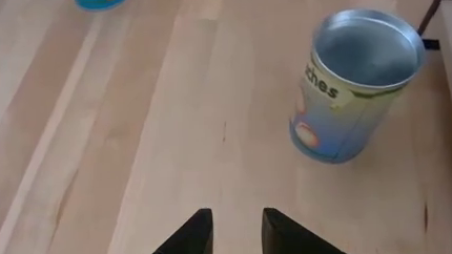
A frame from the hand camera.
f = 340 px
> How long do you think the can at (367, 51) is?
4.5 in
> How broad is the can at (367, 51)?
2.4 in
> what depth is the can at (367, 51) at
8.4 in
